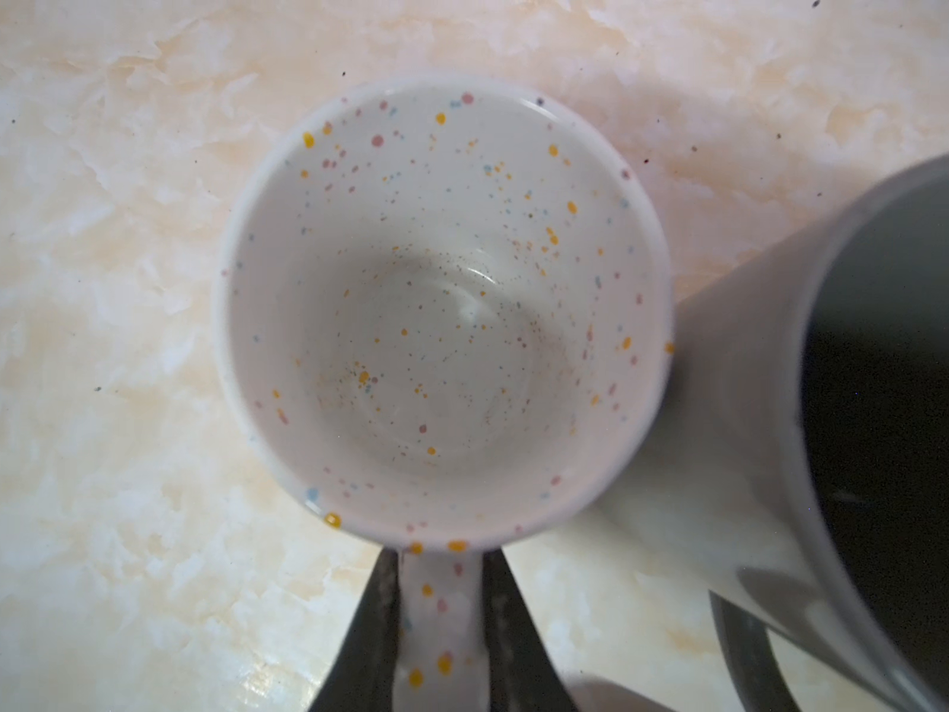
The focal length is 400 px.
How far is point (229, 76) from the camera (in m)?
0.207
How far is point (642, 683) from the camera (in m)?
0.144
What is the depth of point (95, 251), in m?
0.191
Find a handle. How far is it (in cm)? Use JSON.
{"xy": [442, 651], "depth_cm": 6.3}
